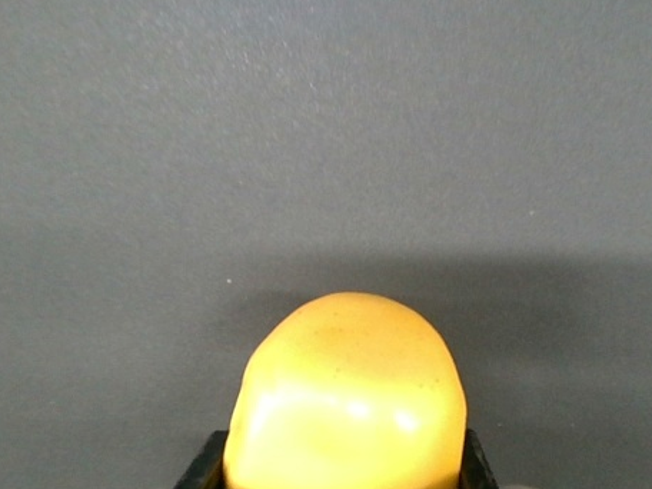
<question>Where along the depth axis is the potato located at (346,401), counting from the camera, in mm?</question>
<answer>124 millimeters.</answer>
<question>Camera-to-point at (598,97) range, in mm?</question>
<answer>158 millimeters.</answer>
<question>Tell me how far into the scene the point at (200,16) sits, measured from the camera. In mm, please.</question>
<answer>167 millimeters.</answer>
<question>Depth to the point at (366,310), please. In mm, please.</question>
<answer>140 millimeters.</answer>
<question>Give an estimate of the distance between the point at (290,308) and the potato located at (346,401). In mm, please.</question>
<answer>55 millimeters.</answer>
